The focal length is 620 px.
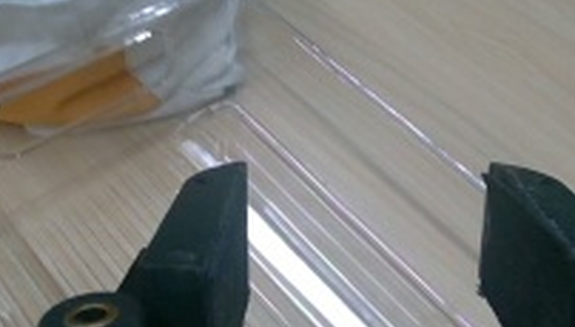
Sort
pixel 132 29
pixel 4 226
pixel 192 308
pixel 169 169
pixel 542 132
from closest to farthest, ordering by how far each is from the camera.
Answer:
pixel 192 308
pixel 132 29
pixel 4 226
pixel 169 169
pixel 542 132

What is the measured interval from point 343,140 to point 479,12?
0.497ft

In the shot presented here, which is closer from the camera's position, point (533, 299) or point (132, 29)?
point (533, 299)

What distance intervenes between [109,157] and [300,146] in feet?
0.31

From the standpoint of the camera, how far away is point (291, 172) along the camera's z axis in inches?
12.25

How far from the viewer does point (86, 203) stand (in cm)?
29.2

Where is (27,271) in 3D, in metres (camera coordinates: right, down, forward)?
(-0.111, 0.047, 0.269)

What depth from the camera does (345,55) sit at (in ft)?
1.21

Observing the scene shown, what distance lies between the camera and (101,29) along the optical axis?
0.25 meters

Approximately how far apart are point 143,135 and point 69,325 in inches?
10.19

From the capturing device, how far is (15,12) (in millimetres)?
234

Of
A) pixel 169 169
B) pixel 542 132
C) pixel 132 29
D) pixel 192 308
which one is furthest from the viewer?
pixel 542 132

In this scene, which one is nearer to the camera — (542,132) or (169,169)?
(169,169)

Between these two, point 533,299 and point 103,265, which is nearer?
point 533,299

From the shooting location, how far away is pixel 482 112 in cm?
34.5

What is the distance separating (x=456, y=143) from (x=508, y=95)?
0.176 feet

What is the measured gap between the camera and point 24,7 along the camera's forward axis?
232 millimetres

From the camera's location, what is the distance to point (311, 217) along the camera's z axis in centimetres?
29.5

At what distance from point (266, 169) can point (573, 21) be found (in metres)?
0.24

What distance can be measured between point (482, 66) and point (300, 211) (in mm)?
156

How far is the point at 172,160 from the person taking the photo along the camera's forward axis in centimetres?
31.1

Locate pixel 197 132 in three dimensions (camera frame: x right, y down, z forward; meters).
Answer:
(-0.046, -0.016, 0.323)

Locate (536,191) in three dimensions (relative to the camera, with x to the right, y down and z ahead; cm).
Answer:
(3.6, 0.4, 8.7)
